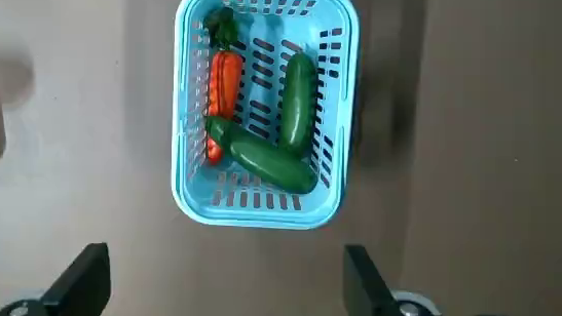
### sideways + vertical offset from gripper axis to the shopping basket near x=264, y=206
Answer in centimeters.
Move the gripper 2.4 centimeters right and 10.0 centimeters down.

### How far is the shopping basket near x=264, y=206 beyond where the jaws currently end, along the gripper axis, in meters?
0.316 meters more.

